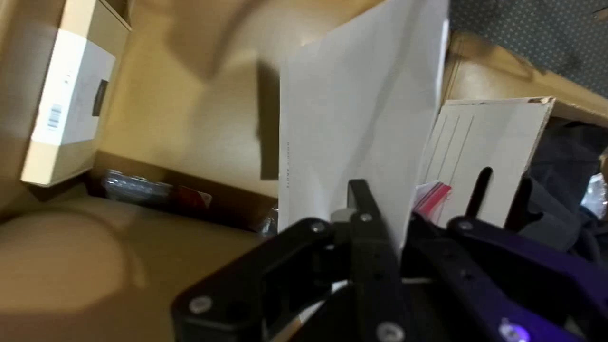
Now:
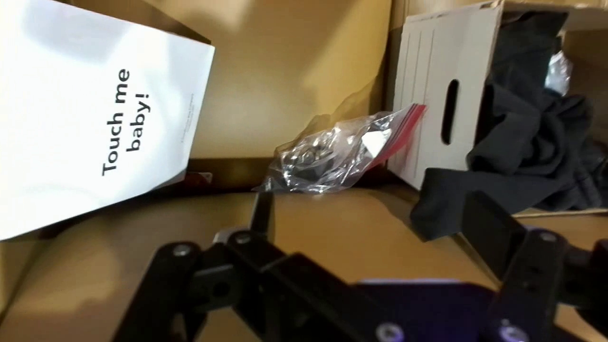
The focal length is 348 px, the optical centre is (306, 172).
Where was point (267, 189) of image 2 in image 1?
[264, 230]
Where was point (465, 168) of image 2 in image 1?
hidden
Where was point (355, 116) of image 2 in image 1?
hidden
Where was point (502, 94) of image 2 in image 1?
[541, 192]
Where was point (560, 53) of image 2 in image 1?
[600, 175]
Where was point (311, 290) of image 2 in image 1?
on the gripper
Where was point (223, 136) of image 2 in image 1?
[235, 164]
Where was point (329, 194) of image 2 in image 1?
hidden
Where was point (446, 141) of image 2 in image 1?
hidden
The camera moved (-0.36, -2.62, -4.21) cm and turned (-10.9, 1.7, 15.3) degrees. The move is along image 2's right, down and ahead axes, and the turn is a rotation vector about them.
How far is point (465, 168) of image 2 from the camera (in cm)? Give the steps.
In image 1: hidden, so can't triangulate
Depth ≈ 51.2 cm
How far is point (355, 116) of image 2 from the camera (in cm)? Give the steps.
In image 1: hidden, so can't triangulate
Depth ≈ 69.4 cm
